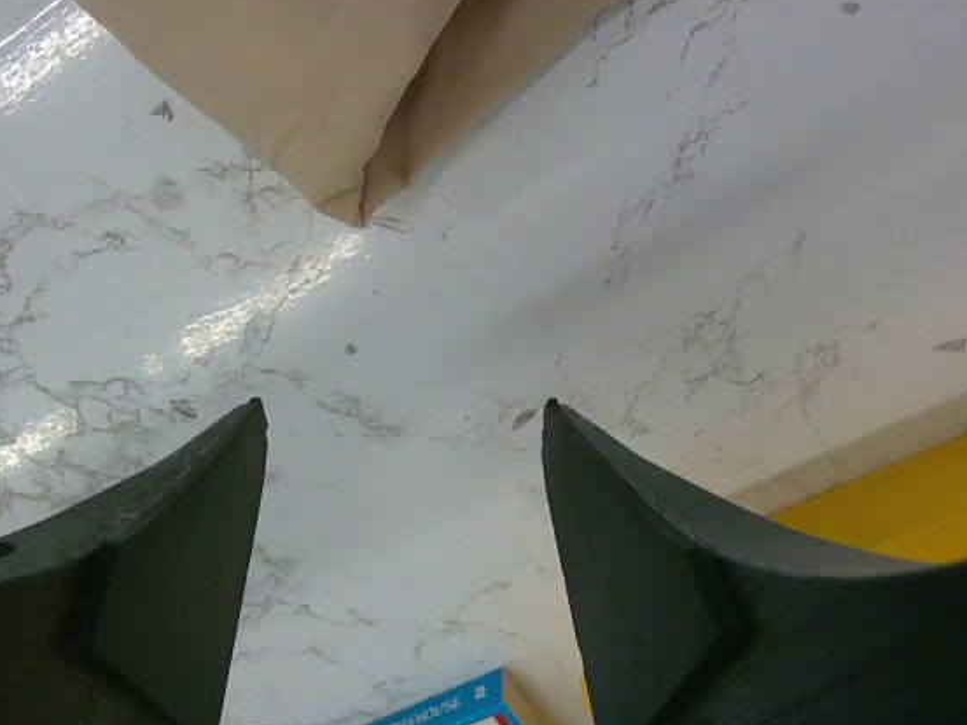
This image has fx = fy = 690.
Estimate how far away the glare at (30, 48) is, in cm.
23.8
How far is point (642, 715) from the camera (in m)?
0.087
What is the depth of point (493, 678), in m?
0.346
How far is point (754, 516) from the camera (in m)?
0.086
